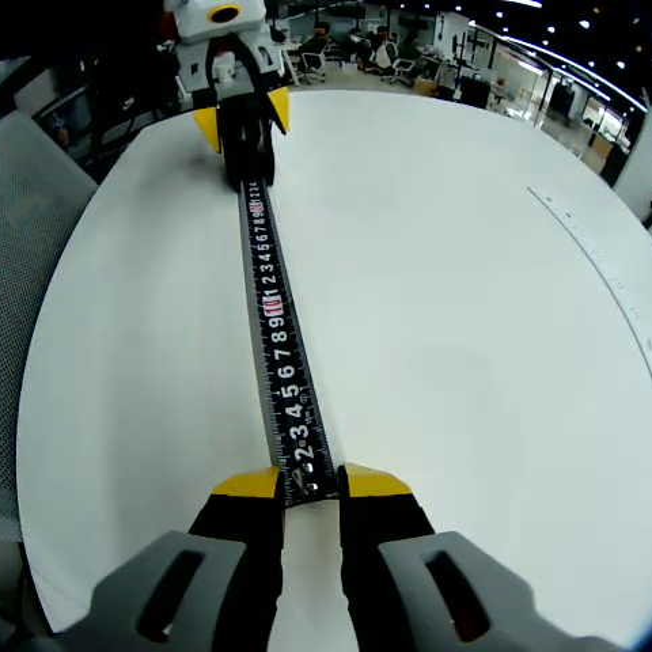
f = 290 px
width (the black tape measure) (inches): 1.0
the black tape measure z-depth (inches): 5.2
